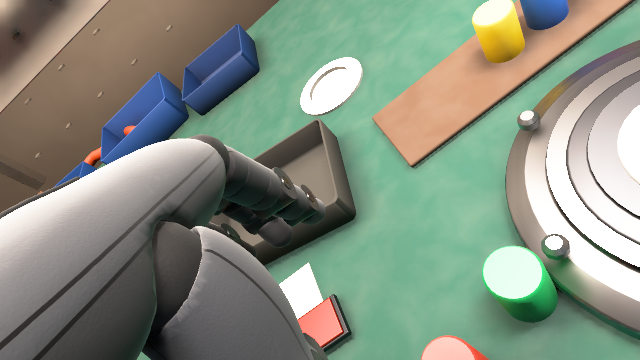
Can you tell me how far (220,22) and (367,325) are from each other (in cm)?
217.7

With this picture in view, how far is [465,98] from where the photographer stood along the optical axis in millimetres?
489

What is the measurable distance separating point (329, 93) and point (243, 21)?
1820mm

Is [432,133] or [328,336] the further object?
[432,133]

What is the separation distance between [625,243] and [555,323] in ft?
0.28

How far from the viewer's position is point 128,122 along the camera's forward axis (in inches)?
42.38

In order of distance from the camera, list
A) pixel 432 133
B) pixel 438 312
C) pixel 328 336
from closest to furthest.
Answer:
pixel 438 312 < pixel 328 336 < pixel 432 133

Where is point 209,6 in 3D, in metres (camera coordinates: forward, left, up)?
(2.163, 0.603, 0.946)

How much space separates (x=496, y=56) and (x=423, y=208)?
20.7cm

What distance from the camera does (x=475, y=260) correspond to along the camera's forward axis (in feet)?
1.28

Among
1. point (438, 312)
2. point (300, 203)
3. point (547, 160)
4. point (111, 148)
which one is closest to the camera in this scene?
point (300, 203)

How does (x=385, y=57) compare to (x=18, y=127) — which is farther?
(x=18, y=127)

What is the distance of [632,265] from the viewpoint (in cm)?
28.7

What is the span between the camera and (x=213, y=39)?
2.28 metres

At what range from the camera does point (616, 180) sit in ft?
1.02

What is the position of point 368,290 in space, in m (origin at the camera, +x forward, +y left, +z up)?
(0.440, -0.054, -0.122)

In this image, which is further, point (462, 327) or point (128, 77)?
point (128, 77)

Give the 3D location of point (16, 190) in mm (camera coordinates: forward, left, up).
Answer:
(2470, 1891, -65)

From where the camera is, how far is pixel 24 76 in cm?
120.5

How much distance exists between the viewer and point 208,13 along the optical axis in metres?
2.18

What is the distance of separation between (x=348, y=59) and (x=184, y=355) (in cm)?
65.7

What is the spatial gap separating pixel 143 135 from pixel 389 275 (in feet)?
2.39

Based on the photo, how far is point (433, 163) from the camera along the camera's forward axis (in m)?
0.48
